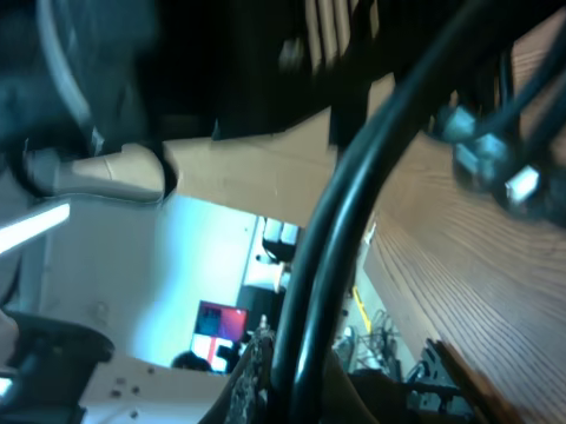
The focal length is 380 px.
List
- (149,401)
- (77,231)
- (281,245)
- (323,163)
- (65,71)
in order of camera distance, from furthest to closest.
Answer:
(77,231) → (281,245) → (323,163) → (149,401) → (65,71)

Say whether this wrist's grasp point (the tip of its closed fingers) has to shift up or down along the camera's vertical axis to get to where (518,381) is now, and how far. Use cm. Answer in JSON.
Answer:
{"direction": "down", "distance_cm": 12.0}

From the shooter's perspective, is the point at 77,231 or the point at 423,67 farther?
the point at 77,231

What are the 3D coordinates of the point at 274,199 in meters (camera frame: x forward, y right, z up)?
(0.849, -0.018, 0.027)

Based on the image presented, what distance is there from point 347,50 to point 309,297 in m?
0.067

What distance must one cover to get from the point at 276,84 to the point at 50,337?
1.074 feet

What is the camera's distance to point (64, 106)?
0.108 meters

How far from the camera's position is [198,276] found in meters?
3.838

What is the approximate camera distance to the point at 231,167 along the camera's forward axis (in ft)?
2.754

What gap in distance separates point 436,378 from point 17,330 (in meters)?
0.411

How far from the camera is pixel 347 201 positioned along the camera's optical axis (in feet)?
0.237

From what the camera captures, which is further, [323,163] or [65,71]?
[323,163]

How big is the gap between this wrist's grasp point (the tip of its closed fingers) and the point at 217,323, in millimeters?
2675

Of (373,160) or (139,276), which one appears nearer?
(373,160)

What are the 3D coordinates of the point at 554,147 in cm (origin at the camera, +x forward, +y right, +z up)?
(35.6, 26.5, 6.3)

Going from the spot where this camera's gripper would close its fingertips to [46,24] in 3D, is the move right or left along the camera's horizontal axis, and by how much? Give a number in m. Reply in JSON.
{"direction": "left", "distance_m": 0.065}

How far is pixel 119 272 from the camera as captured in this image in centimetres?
380.8

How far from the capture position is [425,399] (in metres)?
0.369

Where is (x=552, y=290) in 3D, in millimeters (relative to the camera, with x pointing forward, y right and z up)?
(322, 237, -69)

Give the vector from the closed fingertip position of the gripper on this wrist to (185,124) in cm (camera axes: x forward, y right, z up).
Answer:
(0.8, -3.0, 5.8)

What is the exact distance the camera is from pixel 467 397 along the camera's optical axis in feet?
1.202

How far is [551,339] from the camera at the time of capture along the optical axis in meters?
0.312

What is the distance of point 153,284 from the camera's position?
12.585 ft

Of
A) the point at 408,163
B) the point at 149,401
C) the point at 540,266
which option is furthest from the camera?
the point at 408,163

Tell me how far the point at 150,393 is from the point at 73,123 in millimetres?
257

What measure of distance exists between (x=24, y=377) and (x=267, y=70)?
1.051 ft

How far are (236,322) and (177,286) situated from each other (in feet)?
4.608
